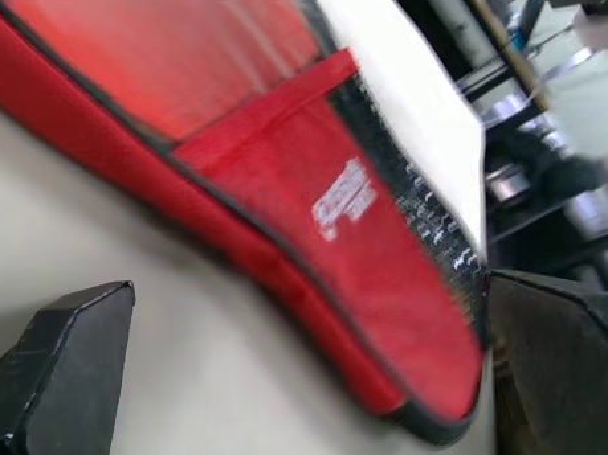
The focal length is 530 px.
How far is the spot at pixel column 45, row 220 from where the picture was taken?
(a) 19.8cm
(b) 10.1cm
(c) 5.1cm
b
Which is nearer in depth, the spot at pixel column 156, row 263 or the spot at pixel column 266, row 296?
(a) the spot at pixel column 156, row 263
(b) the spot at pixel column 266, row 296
a
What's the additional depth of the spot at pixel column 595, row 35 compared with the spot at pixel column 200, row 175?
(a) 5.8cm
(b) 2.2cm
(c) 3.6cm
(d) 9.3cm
d
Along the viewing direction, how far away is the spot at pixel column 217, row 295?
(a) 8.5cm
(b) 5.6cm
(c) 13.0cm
c
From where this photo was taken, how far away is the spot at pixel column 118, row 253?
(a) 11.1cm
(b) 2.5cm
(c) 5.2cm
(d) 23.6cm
a
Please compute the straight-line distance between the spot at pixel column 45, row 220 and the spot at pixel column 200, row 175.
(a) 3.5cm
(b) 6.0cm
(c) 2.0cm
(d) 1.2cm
a
